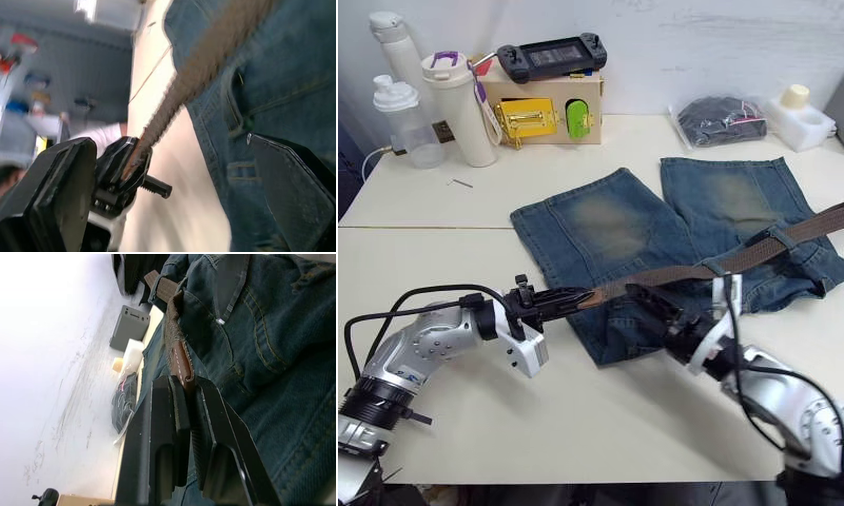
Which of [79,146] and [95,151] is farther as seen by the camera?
[95,151]

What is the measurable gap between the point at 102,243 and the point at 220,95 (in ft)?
0.549

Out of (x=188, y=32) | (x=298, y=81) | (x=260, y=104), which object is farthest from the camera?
(x=188, y=32)

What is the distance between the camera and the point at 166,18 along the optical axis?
386 millimetres

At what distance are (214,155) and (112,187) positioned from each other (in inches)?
3.91

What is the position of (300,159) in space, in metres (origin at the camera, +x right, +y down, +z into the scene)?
(0.040, 0.010, 0.069)

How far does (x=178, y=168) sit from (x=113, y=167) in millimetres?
95

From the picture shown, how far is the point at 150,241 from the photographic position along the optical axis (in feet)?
1.112

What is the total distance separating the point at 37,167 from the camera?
64mm

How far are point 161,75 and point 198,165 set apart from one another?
21.7 cm

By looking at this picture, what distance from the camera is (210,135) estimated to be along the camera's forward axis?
0.226 metres

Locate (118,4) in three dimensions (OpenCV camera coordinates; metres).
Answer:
(-0.126, -0.311, 0.574)

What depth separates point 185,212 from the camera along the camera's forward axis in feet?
0.810

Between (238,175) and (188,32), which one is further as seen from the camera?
(188,32)

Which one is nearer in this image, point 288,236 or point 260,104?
point 288,236

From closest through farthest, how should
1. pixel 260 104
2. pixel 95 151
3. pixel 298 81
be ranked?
pixel 95 151 < pixel 298 81 < pixel 260 104

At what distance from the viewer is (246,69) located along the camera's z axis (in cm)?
17.8

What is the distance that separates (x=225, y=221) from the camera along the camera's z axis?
0.183 meters

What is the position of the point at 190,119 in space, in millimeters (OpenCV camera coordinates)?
(27, -7, 267)

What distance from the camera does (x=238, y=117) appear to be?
18.4 cm

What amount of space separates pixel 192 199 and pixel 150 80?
297mm

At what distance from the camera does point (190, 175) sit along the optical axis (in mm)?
250

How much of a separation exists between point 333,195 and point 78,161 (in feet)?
0.241
